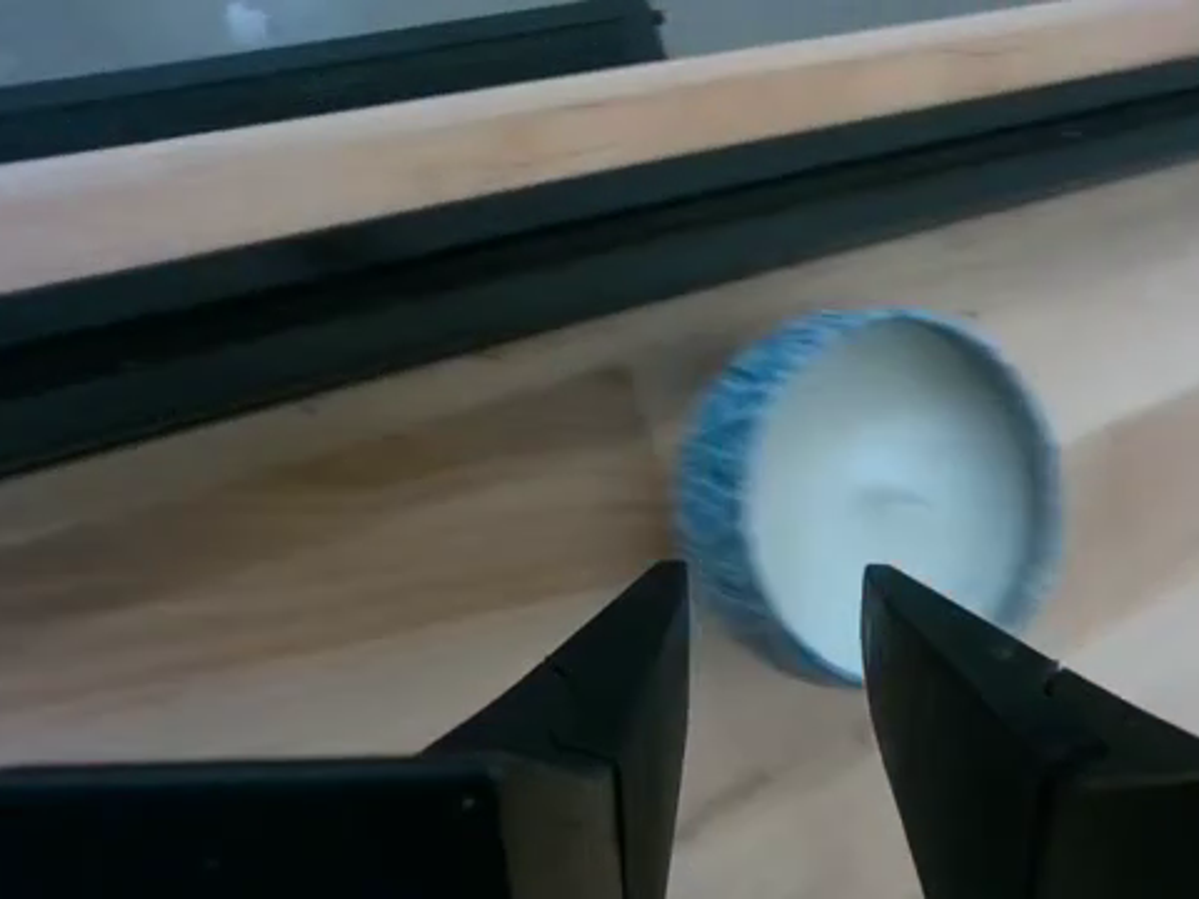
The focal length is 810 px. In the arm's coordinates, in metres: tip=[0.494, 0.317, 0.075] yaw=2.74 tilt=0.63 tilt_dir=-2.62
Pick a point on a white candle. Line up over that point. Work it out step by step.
White candle: at (875, 510)
Where the gripper would land: (772, 598)
Offset right in the picture ~ 0.021 m
Offset up in the picture ~ 0.013 m
Picture right, in the arm's axes = (cos(yaw), sin(yaw)) = (cos(2.74), sin(2.74)) = (-0.920, 0.391)
Picture up, in the arm's axes = (-sin(yaw), cos(yaw)) = (-0.391, -0.920)
Move = offset right * picture right + offset up * picture up = 0.021 * (-0.920, 0.391) + 0.013 * (-0.391, -0.920) = (-0.024, -0.004) m
New position = tip + move = (0.494, 0.317) + (-0.024, -0.004) = (0.470, 0.313) m
Distance to move = sqrt((-0.024)**2 + (-0.004)**2) = 0.024 m
Lined up to begin with (within 0.02 m)? 0.024 >= 0.02, so no
